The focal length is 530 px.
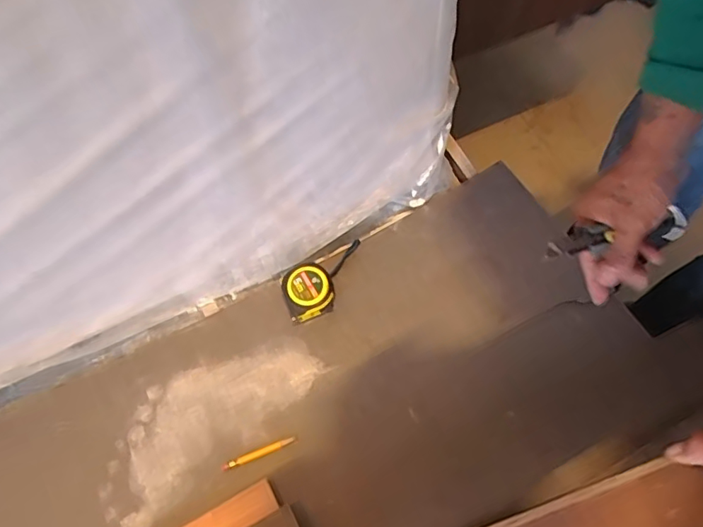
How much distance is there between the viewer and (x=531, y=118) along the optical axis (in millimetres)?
1126

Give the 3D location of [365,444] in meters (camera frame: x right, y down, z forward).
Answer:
(0.015, 0.203, 0.592)

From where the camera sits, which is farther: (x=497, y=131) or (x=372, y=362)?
(x=497, y=131)

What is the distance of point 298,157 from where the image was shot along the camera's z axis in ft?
1.959

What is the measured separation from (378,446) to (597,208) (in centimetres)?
33.8

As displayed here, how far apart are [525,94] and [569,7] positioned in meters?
0.460

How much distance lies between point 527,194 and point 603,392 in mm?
266

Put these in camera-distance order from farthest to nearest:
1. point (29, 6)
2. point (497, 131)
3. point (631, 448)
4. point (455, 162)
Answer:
point (497, 131) → point (455, 162) → point (631, 448) → point (29, 6)

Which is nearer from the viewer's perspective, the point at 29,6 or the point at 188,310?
the point at 29,6

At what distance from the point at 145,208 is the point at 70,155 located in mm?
93

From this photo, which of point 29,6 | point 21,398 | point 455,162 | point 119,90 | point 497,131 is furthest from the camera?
point 497,131

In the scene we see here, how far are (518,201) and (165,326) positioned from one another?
482 mm

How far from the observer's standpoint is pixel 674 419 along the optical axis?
0.584 m

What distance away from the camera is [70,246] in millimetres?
531

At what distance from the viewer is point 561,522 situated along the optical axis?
44.0 cm

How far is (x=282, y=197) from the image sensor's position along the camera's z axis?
62.7cm

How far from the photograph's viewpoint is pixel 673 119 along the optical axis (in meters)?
0.446

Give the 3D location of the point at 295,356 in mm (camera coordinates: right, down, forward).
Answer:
(-69, 114, 647)

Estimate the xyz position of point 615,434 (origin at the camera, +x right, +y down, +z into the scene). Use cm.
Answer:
(29.3, 19.0, 58.7)

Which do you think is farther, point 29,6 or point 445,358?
point 445,358

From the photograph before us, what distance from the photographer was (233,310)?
26.39 inches

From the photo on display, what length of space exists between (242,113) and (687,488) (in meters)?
0.529

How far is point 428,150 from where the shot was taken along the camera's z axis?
2.282 ft
